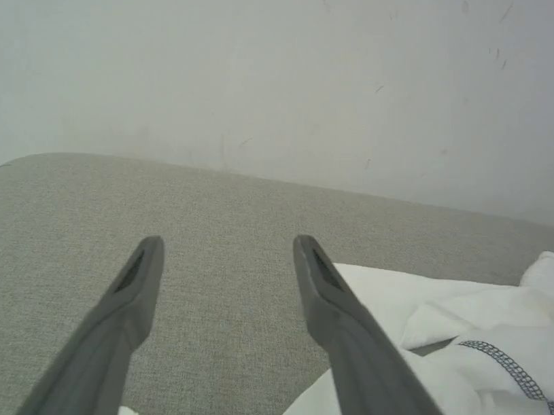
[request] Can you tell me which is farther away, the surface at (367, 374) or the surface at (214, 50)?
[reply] The surface at (214, 50).
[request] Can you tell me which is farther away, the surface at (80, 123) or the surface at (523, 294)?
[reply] The surface at (80, 123).
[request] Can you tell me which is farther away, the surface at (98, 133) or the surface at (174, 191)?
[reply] The surface at (98, 133).
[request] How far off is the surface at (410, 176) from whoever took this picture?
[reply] ~64.2 cm.
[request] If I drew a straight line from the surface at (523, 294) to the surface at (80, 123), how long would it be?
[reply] ~64.1 cm.
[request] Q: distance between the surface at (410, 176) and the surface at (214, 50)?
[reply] ~41.1 cm.
